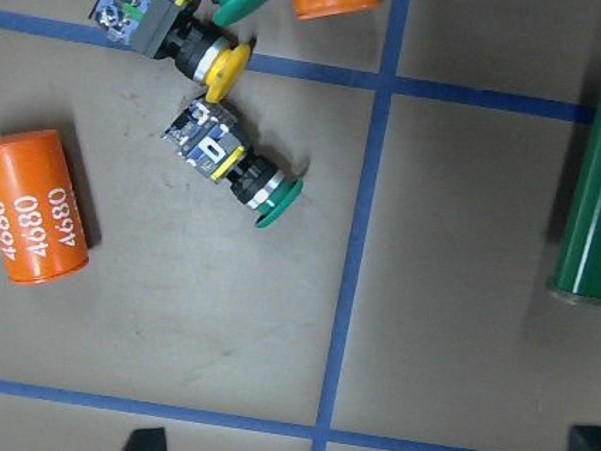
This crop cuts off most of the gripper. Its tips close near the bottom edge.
In the wrist camera view, aligning the jaws with the yellow cap at (x=226, y=69) takes a move of 6 cm to the left and 11 cm up.
Depth-wise, along the approach, the yellow cap at (x=226, y=69) lies in front of the fingers by 19 cm.
